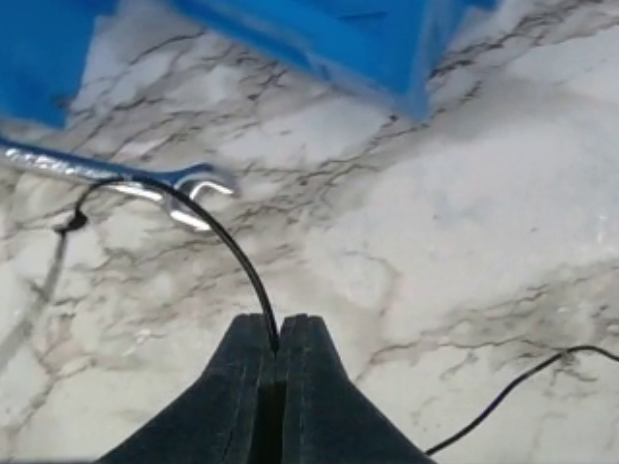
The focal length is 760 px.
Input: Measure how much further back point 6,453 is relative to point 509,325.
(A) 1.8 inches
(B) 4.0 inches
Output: (A) 1.8 inches
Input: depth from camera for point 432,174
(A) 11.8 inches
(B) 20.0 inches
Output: (A) 11.8 inches
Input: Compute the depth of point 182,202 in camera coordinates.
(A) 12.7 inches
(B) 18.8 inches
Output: (A) 12.7 inches
